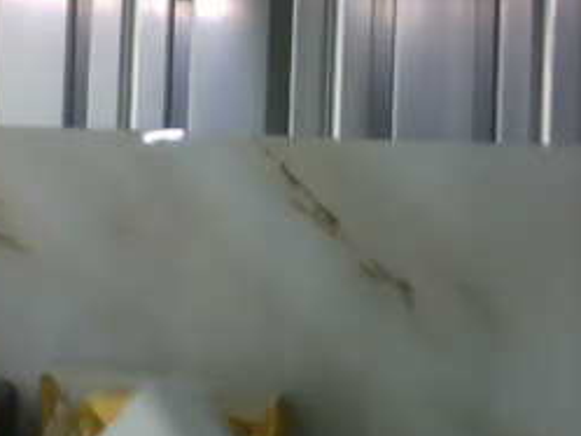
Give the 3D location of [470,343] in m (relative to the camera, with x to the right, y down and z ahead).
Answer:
(0.067, 0.047, 0.402)

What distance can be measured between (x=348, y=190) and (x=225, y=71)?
2.61 inches

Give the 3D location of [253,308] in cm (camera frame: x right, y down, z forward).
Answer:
(-1.4, 3.5, 39.9)

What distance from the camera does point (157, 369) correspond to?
39.6 centimetres

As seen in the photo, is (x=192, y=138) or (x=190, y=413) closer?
(x=190, y=413)

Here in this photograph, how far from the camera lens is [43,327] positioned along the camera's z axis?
395 millimetres

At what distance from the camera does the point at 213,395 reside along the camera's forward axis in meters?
0.371

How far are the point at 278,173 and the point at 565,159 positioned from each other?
0.353 feet

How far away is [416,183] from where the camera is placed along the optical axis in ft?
1.333

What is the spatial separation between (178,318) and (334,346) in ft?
0.198

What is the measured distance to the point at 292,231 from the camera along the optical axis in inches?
15.85

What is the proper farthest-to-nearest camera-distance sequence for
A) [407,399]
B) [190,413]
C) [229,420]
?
[407,399] > [229,420] > [190,413]

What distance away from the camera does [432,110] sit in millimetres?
411

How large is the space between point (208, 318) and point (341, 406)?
0.198 ft

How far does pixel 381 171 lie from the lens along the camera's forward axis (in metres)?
0.406

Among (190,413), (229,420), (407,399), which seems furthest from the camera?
(407,399)

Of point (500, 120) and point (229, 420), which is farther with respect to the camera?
point (500, 120)

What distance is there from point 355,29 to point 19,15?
0.131 metres

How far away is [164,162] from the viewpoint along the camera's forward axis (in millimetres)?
403

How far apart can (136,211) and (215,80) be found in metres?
0.059

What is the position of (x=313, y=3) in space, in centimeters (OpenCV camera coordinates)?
(0.9, -8.3, 41.2)

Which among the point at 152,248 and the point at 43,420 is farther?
the point at 152,248

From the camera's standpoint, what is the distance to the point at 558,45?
41.5 cm
